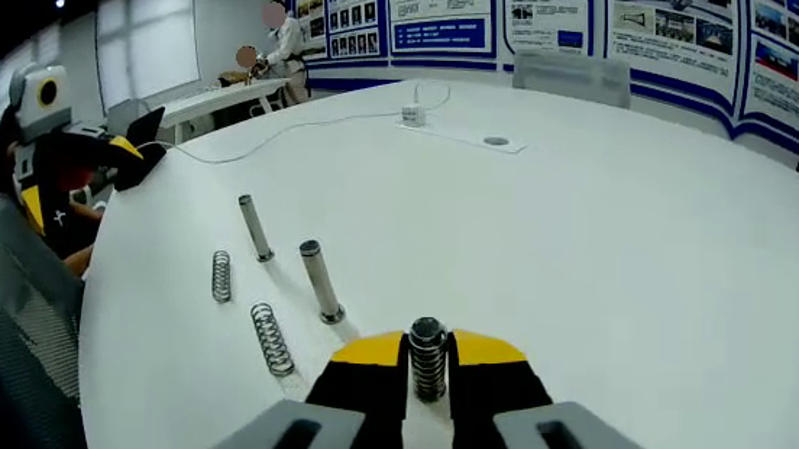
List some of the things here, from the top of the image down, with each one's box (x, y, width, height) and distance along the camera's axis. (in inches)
grey chair: [512, 52, 119, 57]; 35.2 in
white desk: [161, 78, 127, 65]; 56.0 in
white power strip: [401, 103, 25, 24]; 21.3 in
metal pin: [239, 194, 35, 68]; 8.9 in
metal pin: [300, 240, 44, 84]; 6.8 in

